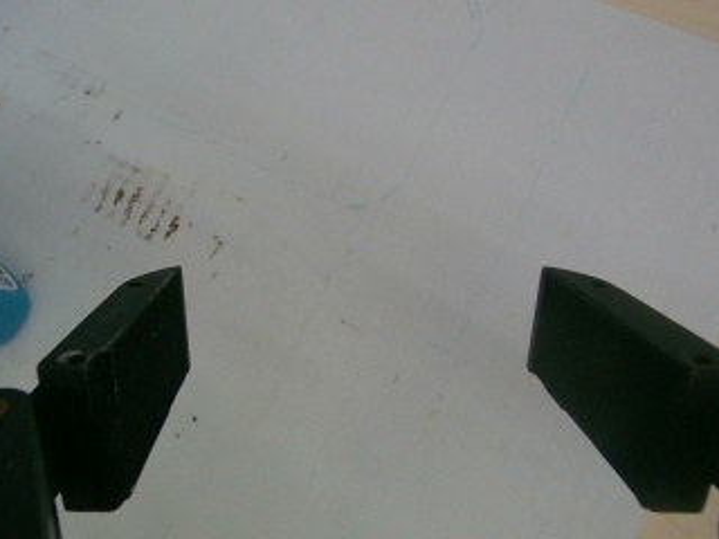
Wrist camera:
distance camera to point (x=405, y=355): 283 mm
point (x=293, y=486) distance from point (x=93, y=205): 220 mm
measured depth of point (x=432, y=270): 294 mm
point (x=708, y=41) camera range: 320 mm
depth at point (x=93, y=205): 310 mm
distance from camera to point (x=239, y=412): 279 mm
